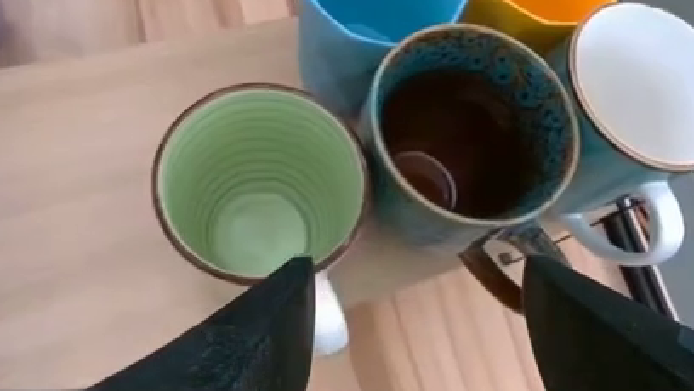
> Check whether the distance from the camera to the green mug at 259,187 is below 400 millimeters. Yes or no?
Yes.
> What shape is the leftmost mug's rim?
Round, like a circle.
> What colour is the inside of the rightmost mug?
The inside of the rightmost mug is white.
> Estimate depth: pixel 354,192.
About 237 millimeters.
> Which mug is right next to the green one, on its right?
The mug with a dark brown and patterned blue inside is next to the green one.
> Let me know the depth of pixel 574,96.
About 257 millimeters.
